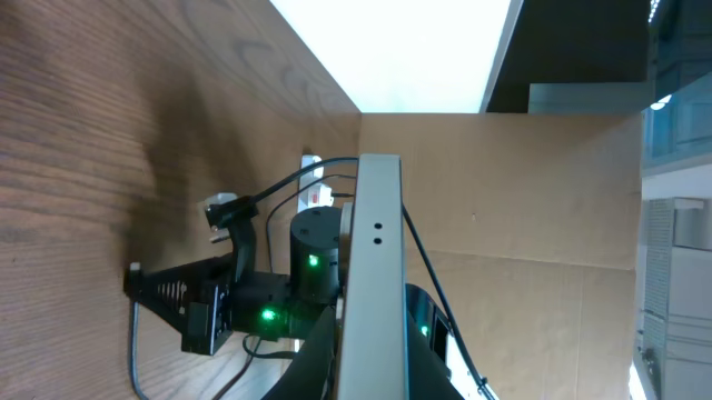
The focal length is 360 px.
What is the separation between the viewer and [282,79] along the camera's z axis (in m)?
0.607

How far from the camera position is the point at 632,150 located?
925mm

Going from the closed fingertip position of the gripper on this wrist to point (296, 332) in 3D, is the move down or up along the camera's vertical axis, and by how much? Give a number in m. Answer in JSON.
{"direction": "down", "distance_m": 0.078}

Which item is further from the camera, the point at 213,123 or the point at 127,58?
the point at 213,123

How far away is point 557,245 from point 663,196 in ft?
7.846

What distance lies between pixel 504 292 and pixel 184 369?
829mm

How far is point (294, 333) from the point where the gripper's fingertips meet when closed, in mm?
229

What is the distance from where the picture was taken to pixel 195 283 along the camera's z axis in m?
0.306

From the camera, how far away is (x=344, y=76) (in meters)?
0.854

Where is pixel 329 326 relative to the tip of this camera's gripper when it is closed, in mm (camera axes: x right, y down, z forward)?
(-6, -4, -11)

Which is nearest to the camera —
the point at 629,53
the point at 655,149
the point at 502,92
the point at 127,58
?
the point at 127,58

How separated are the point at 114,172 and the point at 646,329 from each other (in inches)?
153.74

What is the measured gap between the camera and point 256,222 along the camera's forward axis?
560 millimetres

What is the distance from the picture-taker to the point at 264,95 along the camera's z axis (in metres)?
0.554

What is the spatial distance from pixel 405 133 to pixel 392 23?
1.608ft

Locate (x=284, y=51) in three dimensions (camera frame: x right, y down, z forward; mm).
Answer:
(-126, -252, 609)

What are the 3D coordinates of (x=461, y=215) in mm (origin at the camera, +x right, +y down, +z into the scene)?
(292, 41, 1033)

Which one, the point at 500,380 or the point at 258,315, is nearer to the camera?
the point at 258,315

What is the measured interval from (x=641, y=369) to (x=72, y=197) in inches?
154.02

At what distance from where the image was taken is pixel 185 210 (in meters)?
0.404

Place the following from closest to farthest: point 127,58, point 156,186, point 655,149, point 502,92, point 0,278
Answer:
1. point 0,278
2. point 127,58
3. point 156,186
4. point 502,92
5. point 655,149

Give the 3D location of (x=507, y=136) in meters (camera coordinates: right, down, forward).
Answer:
(0.420, -0.182, 1.016)

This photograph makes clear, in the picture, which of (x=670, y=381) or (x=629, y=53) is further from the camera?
(x=670, y=381)

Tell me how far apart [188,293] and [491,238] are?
0.868 meters

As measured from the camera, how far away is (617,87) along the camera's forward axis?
0.971 meters

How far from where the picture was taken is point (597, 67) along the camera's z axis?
92.9 cm

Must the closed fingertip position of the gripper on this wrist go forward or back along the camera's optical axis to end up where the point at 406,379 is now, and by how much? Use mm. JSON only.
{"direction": "back", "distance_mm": 30}
